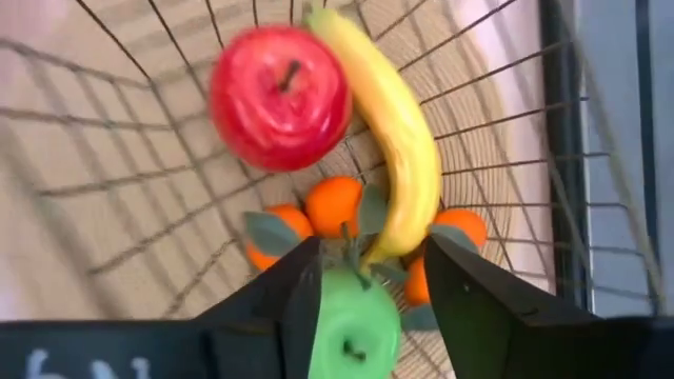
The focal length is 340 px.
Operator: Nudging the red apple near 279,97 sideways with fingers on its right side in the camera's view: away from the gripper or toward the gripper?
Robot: away from the gripper
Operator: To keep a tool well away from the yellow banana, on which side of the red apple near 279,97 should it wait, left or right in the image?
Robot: left
